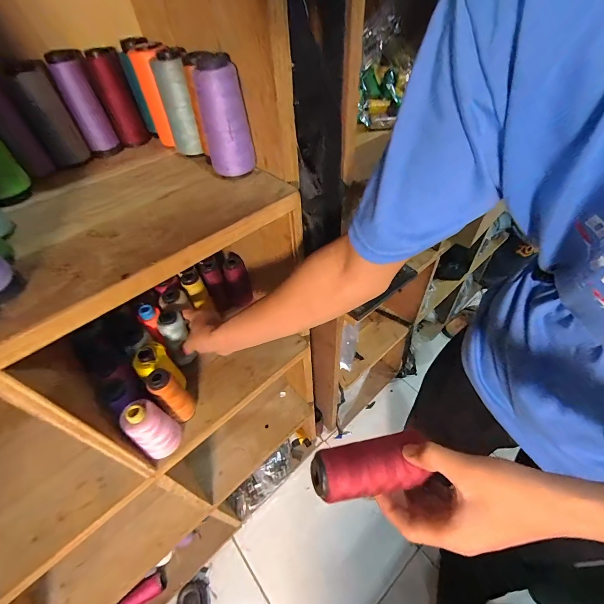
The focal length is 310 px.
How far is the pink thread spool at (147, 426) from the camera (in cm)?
43.9
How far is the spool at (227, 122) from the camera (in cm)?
34.6
